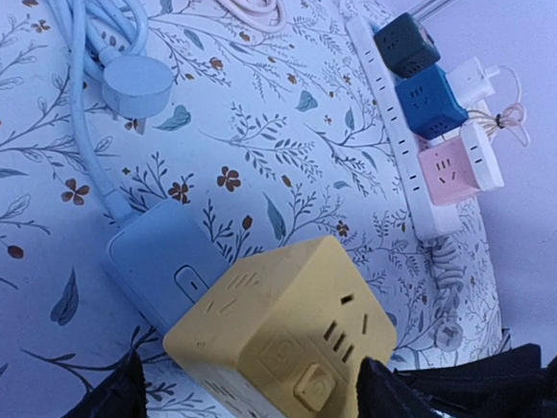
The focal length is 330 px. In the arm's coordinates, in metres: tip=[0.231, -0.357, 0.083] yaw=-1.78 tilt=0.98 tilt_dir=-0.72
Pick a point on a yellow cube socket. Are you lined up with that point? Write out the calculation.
Yellow cube socket: at (282, 342)
Where the gripper would land if lowered straight down: (252, 378)
Error right in the image ≈ 0.001 m
Error up in the image ≈ 0.011 m
Image right, in the arm's axes = (cos(yaw), sin(yaw)) = (cos(-1.78), sin(-1.78)) = (-0.208, -0.978)
Image up, in the arm's axes = (-sin(yaw), cos(yaw)) = (0.978, -0.208)
Move = error right × image right + error up × image up = 0.001 × (-0.208, -0.978) + 0.011 × (0.978, -0.208) = (0.011, -0.003) m
Goal = tip + move = (0.231, -0.357) + (0.011, -0.003) = (0.242, -0.360) m
Length of the move = √(0.011² + (-0.003)²) = 0.011 m
Lined up (within 0.02 m)? 0.011 < 0.02, so yes
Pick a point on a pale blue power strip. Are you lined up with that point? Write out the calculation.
Pale blue power strip: at (153, 265)
Where the gripper would land if lowered straight down: (252, 378)
Error right in the image ≈ -0.019 m
Error up in the image ≈ 0.041 m
Image right, in the arm's axes = (cos(yaw), sin(yaw)) = (cos(-1.78), sin(-1.78)) = (-0.208, -0.978)
Image up, in the arm's axes = (-sin(yaw), cos(yaw)) = (0.978, -0.208)
Move = error right × image right + error up × image up = -0.019 × (-0.208, -0.978) + 0.041 × (0.978, -0.208) = (0.044, 0.010) m
Goal = tip + move = (0.231, -0.357) + (0.044, 0.010) = (0.275, -0.347) m
Length of the move = √(0.044² + 0.010²) = 0.045 m
Lined up (within 0.02 m)? 0.045 ≥ 0.02, so no
